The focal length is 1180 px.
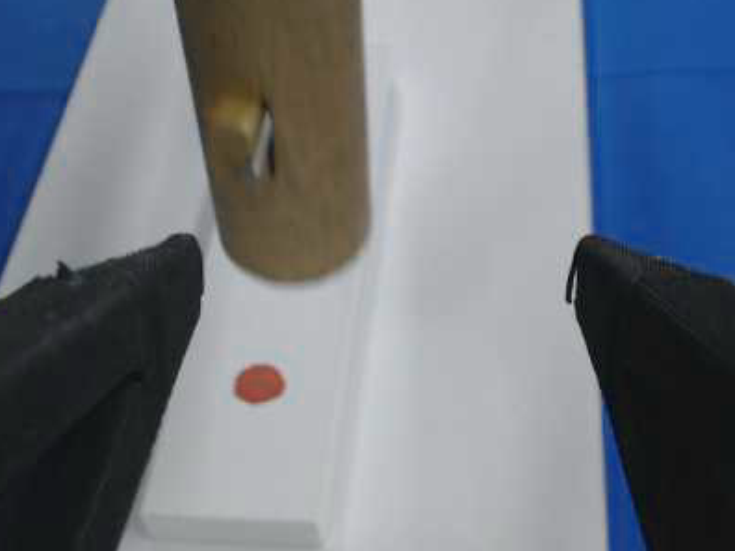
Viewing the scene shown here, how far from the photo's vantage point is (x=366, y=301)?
0.425 m

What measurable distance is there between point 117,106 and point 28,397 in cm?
42.1

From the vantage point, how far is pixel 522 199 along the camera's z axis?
18.03 inches

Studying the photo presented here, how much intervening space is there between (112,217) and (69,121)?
0.065 meters

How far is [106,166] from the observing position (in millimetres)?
490

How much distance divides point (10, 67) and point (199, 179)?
0.412 ft

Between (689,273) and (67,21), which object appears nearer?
(689,273)

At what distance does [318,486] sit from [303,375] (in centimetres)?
4.2

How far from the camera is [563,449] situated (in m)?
0.386

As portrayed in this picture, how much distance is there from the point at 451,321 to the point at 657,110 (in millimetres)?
138

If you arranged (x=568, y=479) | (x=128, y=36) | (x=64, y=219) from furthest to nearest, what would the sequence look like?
1. (x=128, y=36)
2. (x=64, y=219)
3. (x=568, y=479)

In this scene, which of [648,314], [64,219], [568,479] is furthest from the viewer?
[64,219]

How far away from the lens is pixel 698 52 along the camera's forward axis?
0.506 metres

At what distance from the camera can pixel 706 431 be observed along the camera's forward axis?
4.48 inches

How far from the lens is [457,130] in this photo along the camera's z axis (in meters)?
0.486

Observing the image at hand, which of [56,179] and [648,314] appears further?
[56,179]

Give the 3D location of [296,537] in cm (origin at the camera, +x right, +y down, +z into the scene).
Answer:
(-2.2, 7.9, 36.3)

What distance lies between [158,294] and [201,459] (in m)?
0.235

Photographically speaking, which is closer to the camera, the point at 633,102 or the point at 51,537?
the point at 51,537

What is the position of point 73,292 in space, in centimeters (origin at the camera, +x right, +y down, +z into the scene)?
(-3.3, 0.2, 13.3)

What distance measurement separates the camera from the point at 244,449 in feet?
1.229

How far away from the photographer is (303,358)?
1.299 ft

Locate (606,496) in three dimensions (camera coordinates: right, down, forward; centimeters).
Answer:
(7.5, 6.9, 37.4)
